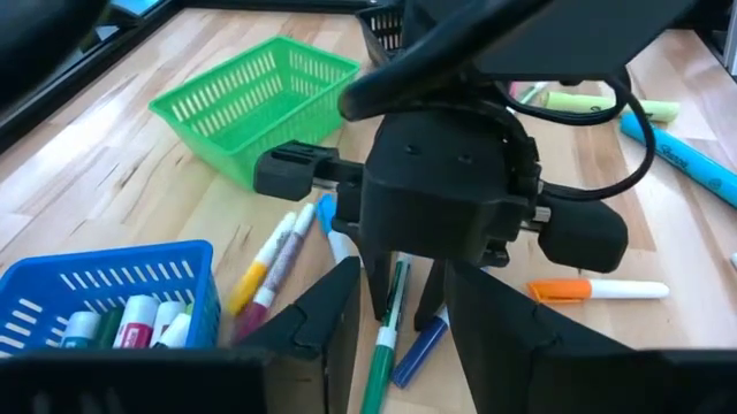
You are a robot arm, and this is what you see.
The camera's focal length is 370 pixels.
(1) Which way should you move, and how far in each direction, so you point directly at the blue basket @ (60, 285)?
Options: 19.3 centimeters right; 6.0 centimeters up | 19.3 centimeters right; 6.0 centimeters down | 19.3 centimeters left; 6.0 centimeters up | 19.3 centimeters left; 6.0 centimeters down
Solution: 19.3 centimeters left; 6.0 centimeters down
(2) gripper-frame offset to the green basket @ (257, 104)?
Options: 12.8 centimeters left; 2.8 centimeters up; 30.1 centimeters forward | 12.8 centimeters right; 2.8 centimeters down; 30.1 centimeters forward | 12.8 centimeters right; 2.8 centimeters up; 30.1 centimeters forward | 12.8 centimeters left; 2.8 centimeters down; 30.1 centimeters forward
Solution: 12.8 centimeters left; 2.8 centimeters up; 30.1 centimeters forward
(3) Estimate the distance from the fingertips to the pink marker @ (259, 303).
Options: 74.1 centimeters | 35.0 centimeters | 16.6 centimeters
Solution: 16.6 centimeters
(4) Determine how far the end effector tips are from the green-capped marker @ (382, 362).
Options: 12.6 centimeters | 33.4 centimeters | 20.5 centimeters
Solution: 12.6 centimeters
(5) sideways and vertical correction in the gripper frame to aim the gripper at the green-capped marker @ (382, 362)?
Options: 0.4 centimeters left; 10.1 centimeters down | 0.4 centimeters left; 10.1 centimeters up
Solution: 0.4 centimeters left; 10.1 centimeters down
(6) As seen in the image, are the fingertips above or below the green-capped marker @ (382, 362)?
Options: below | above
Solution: above
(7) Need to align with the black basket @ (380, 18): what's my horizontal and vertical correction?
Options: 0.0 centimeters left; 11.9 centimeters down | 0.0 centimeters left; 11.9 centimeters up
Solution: 0.0 centimeters left; 11.9 centimeters up
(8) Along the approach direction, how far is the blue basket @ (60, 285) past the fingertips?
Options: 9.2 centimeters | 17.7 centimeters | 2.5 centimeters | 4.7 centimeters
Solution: 9.2 centimeters
